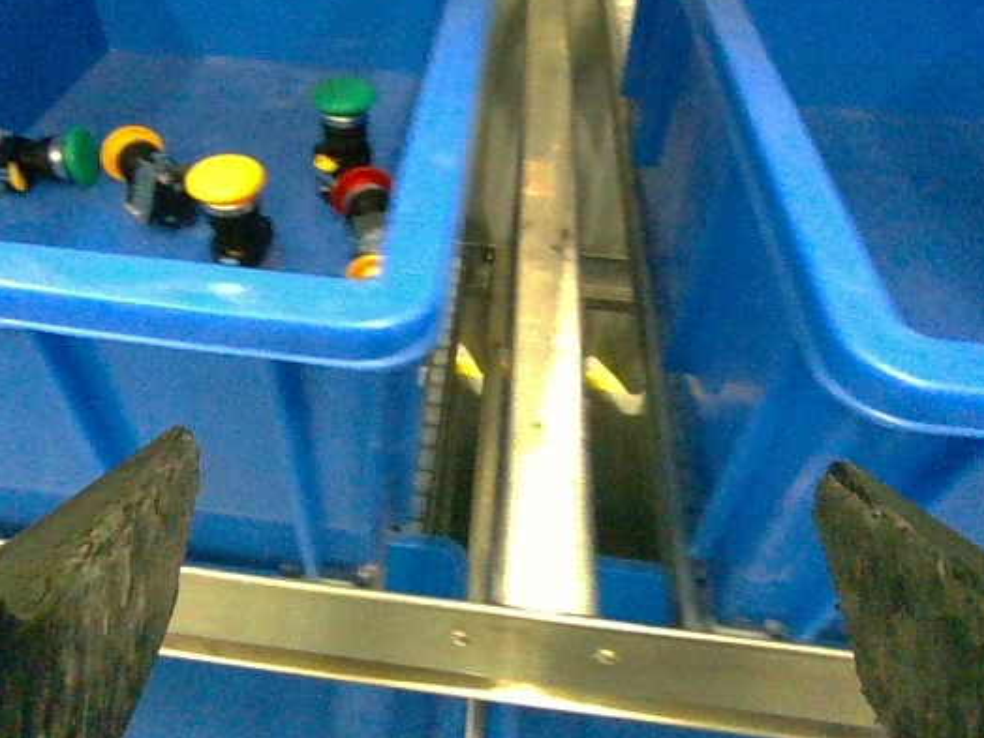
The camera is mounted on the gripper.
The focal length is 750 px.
> Given that the green button near column 342, row 102 won't move, must the rail near column 547, row 310 go left or right to reach it? Answer in JSON.
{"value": "left"}
> vertically in the picture, does the green button near column 342, row 102 go down or up to reach the rail near column 547, row 310? Answer in JSON.
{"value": "down"}
